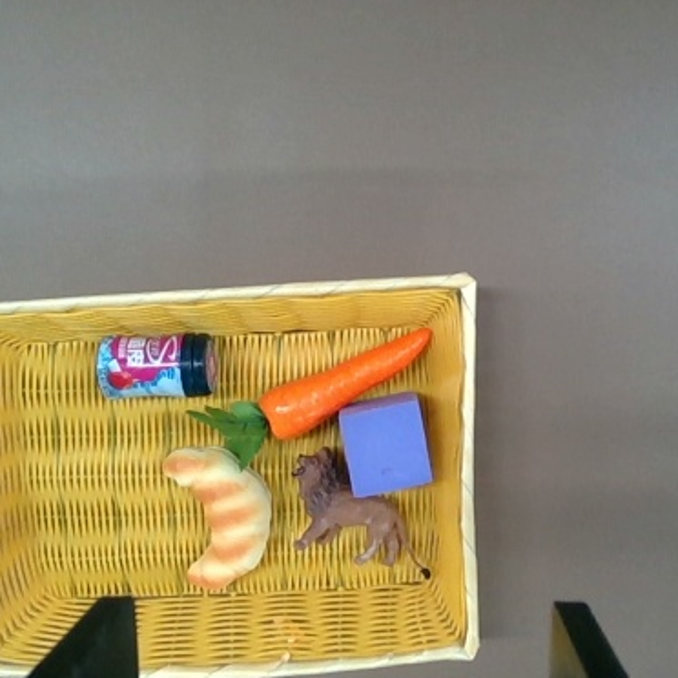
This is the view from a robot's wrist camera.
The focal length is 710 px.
- Dragging the yellow basket at (68, 516) to the left in the image: away from the centre or toward the centre?
- Away from the centre
- If the small bottle at (177, 365) tows the carrot at (303, 403) behind it, which way is the pair heading in the image, left or right?
- Left
- To shrink the gap between the small bottle at (177, 365) and the carrot at (303, 403), which way in the picture should the small bottle at (177, 365) be slid, right or left?
- Right
- If a lidar swept both from the same distance, which of the yellow basket at (68, 516) or the small bottle at (177, 365) would it hit with more beams?
- The yellow basket
